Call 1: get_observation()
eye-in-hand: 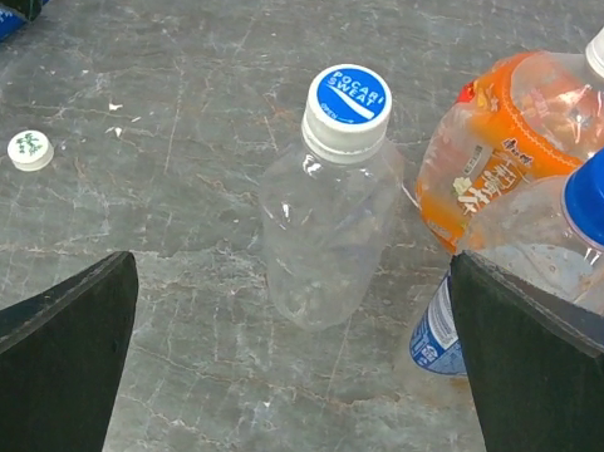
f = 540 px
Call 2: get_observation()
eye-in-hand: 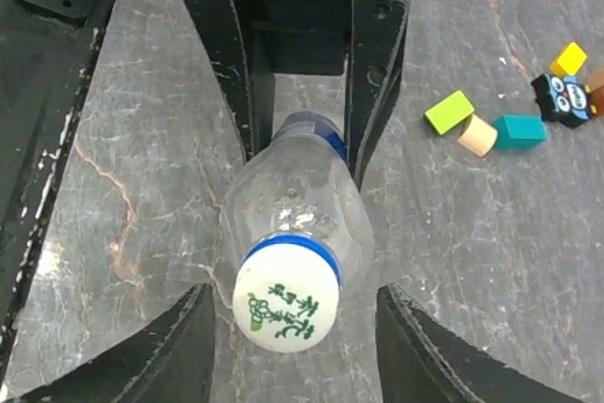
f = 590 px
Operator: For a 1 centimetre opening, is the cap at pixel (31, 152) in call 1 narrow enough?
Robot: No
